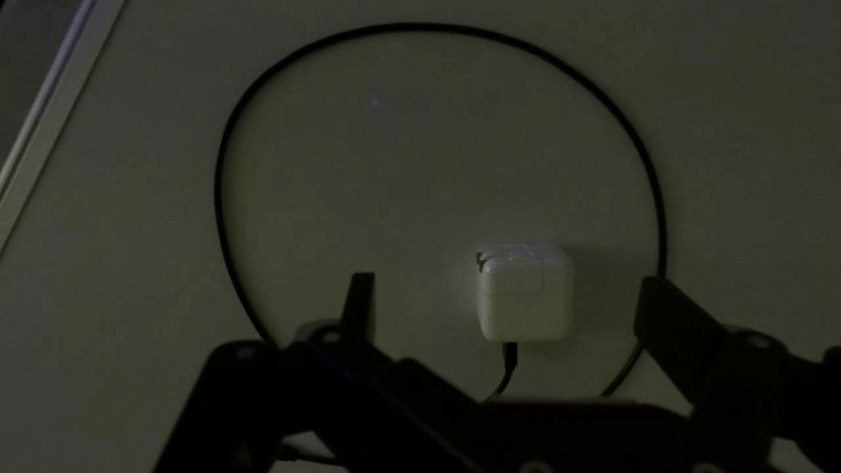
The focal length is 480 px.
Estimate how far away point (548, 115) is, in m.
0.241
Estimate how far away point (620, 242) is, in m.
0.258
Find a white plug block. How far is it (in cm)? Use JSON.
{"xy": [527, 271], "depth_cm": 23.3}
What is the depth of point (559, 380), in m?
0.278
